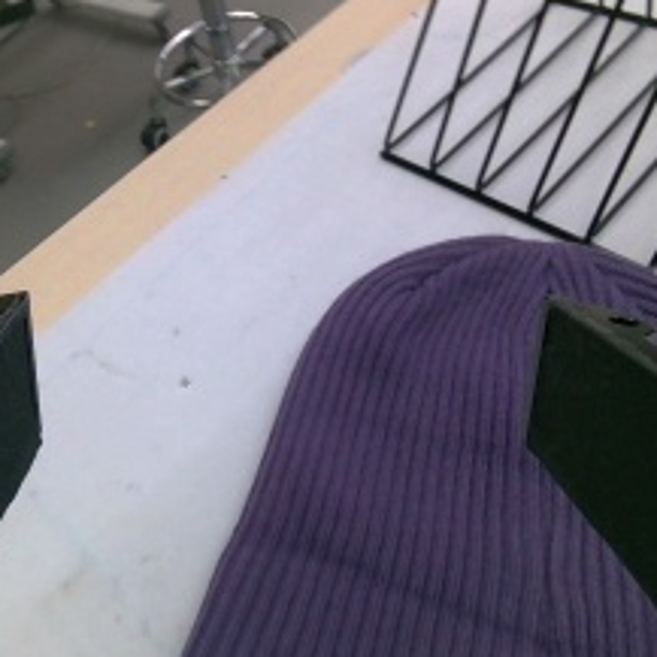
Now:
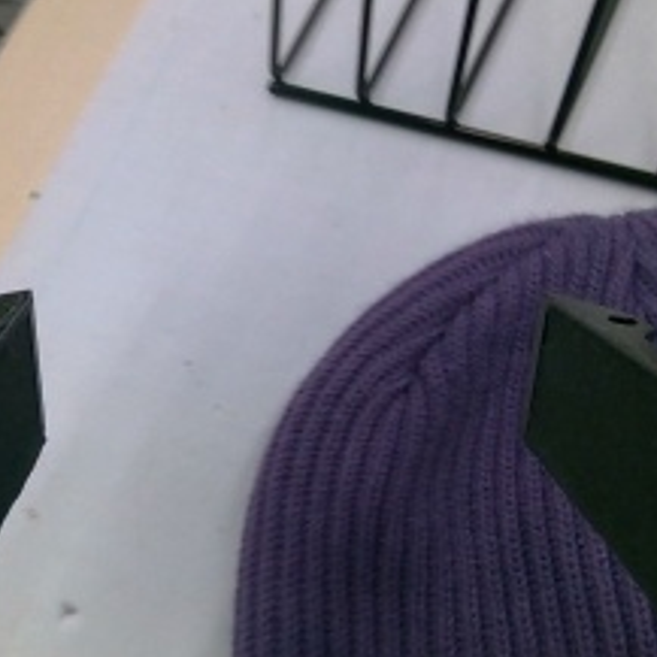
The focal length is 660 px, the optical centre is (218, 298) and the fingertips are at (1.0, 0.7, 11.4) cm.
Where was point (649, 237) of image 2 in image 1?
[561, 252]
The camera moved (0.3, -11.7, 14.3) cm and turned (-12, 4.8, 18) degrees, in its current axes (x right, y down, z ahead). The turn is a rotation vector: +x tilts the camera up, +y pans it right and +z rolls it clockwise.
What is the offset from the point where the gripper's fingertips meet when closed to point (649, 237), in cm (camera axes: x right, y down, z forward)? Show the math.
In image 1: (561, 252)
Lens distortion: small
Without the rotation = (561, 252) rotated by (12, -4.8, -18) degrees = (458, 17)
Shift in y = 17 - 237 = -220 px
Pixels from centre = 17 - 298 = -281 px
Depth = (focal length · move down - pixels from centre · move ahead) / shift = (660 · (-11.7) - (-281) · 14.3) / (-220) = (-7722 - (-4018.3)) / (-220) = -3703.7 / (-220) = 16.8 cm
Right of the camera = (x - centre x) · depth / focal length = (649 - 218) · 16.8 / 660 = 11.0 cm
Down from the camera = (y - centre y) · depth / focal length = (237 - 298) · 16.8 / 660 = -1.6 cm
From the fingertips = (right, down, depth) - fingertips = (11.0, -1.6, 16.8) - (1.0, 0.7, 11.4) = (10.0, -2.3, 5.4) cm
Would closing now pinch that exact spot? no
